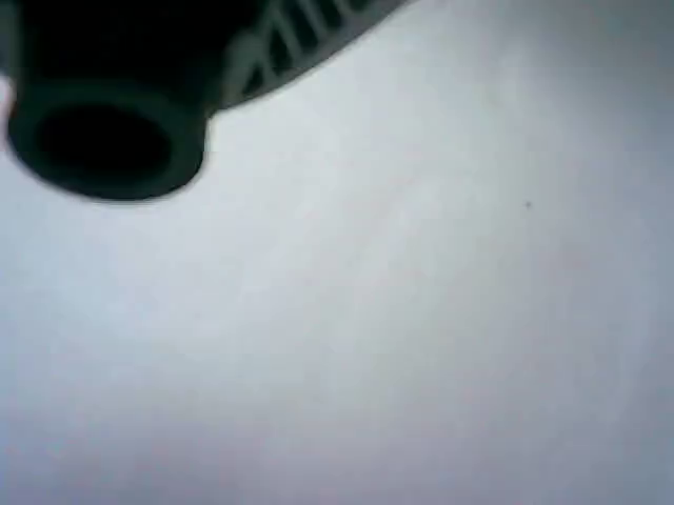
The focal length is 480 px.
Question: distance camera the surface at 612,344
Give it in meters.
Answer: 0.237

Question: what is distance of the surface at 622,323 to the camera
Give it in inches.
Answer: 9.2

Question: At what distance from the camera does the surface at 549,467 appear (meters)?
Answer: 0.249

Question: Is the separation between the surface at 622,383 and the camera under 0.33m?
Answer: yes

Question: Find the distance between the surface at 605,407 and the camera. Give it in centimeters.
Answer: 24.4

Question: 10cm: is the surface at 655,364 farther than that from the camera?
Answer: yes

